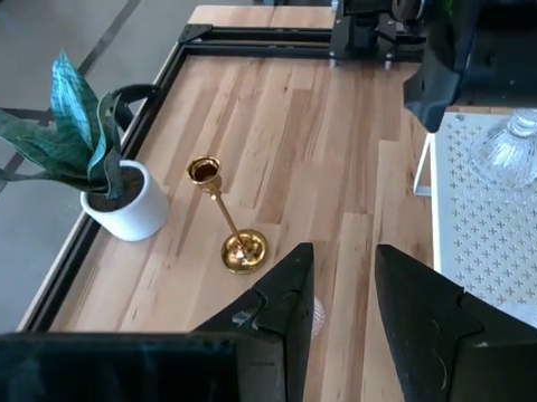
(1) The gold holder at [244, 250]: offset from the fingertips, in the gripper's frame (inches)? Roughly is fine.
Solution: 4 inches to the left; 7 inches down; 14 inches forward.
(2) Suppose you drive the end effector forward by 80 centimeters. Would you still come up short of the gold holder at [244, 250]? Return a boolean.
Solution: False
